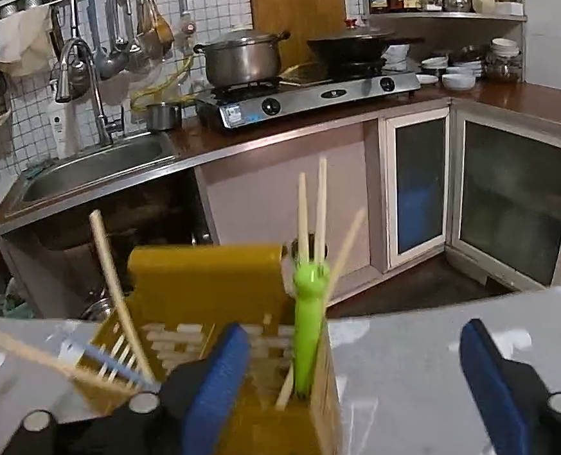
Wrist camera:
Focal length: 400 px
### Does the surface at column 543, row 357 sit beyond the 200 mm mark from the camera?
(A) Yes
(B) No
(A) Yes

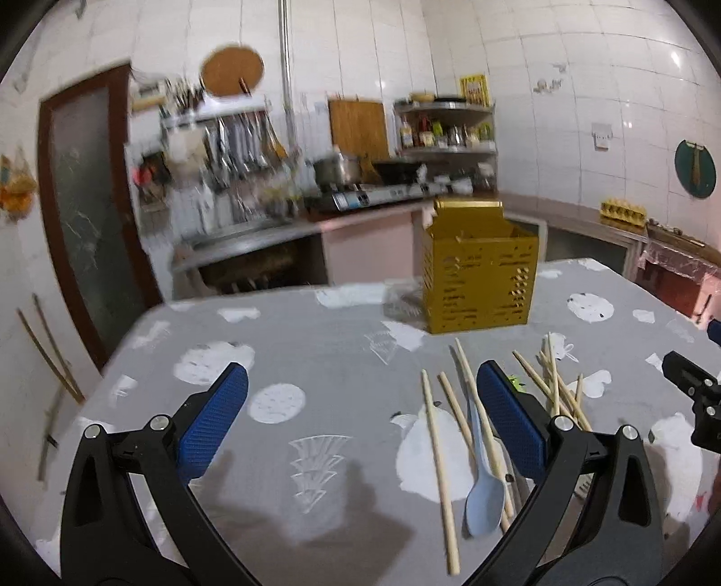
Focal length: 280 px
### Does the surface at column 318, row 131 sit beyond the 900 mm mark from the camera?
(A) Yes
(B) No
(A) Yes

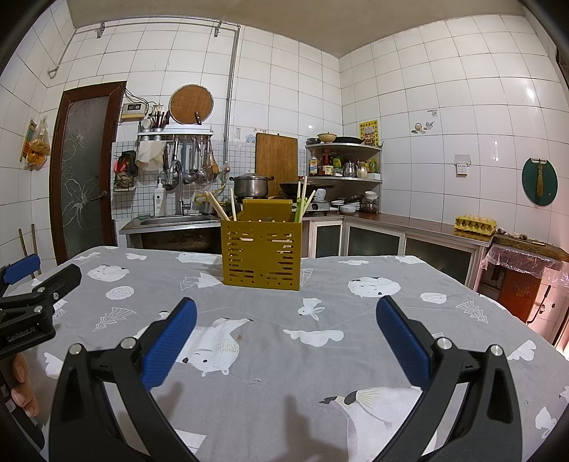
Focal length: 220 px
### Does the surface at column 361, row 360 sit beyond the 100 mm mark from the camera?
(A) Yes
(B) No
(A) Yes

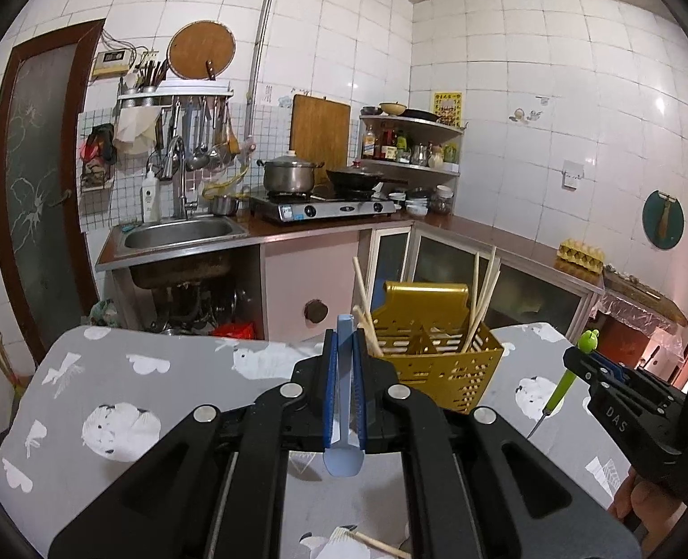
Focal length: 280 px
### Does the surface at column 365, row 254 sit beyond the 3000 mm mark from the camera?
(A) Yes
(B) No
(B) No

